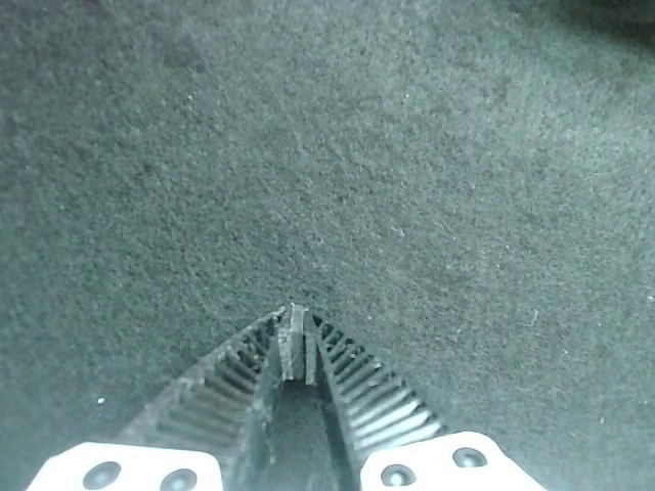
**Question:** What's the distance to the point at (208, 85) from the camera position?
**Answer:** The camera is 13.0 cm from the point at (208, 85).

**Question:** What depth does the camera see the point at (163, 242) at?
**Answer:** Maybe 13.4 cm.

**Question:** How far into the scene is the point at (508, 314), counting from the camera?
**Answer:** It's about 13.5 cm away.

